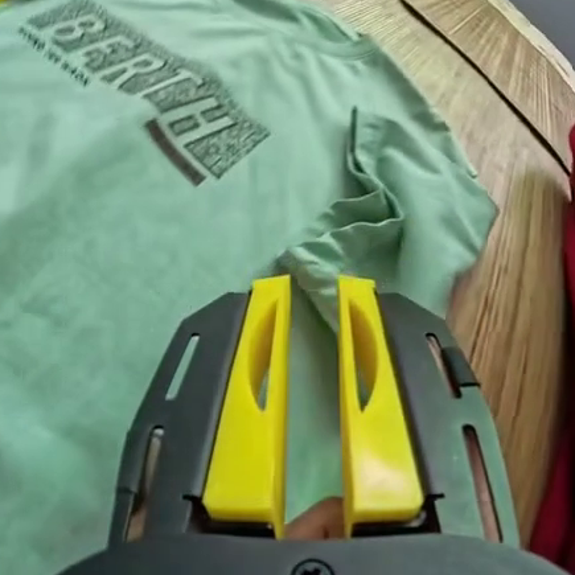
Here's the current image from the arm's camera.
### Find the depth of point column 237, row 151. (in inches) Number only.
10.6

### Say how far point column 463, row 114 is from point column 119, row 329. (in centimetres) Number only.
52.8

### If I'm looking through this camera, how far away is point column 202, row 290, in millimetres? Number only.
221

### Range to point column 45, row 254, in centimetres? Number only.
19.0

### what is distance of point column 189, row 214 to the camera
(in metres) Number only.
0.237

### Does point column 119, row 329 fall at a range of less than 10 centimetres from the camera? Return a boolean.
False

